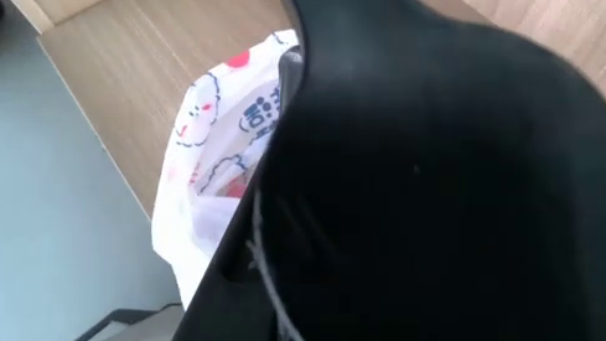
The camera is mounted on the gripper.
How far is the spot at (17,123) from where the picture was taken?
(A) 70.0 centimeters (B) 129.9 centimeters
B
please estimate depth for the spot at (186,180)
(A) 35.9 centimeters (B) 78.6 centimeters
A
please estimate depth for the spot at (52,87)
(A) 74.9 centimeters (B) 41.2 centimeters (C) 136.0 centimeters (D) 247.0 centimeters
C
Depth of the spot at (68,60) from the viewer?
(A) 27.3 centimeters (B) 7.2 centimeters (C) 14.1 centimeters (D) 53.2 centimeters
D
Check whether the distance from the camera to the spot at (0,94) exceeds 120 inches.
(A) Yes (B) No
B
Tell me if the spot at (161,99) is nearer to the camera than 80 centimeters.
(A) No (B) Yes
B
